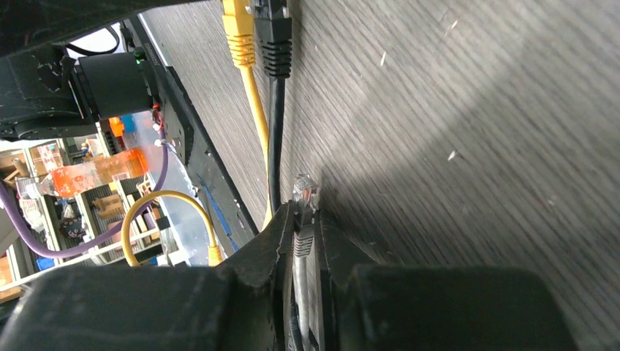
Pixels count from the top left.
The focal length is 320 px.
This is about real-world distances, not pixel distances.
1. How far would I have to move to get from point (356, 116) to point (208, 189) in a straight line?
0.244 metres.
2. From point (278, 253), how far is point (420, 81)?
0.061 metres.
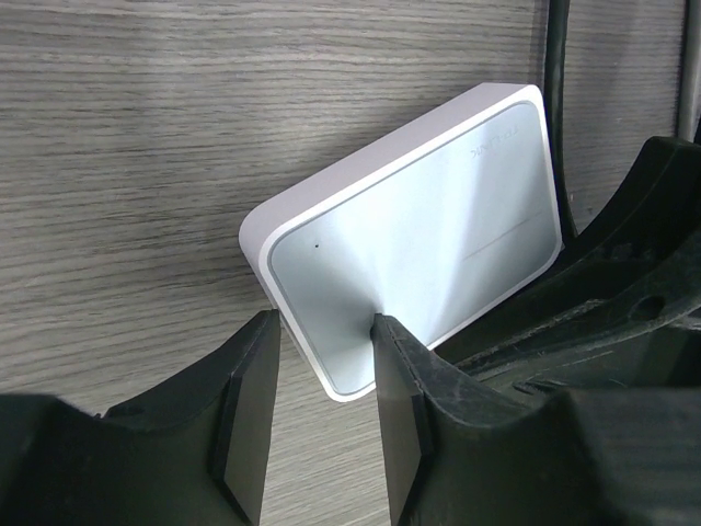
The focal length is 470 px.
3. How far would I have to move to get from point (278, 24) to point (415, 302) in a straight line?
0.092 metres.
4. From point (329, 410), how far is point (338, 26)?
0.135 metres.
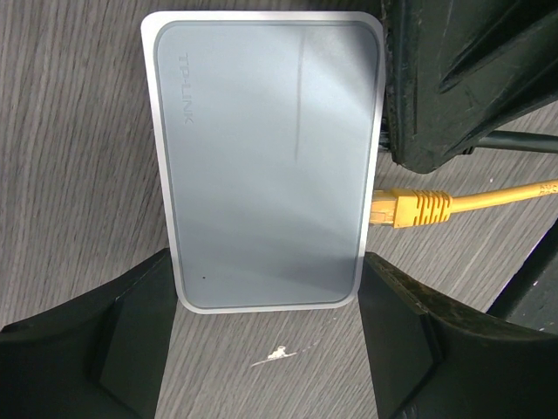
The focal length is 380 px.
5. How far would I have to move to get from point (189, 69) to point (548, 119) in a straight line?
0.148 metres.
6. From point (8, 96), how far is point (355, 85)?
0.112 metres.
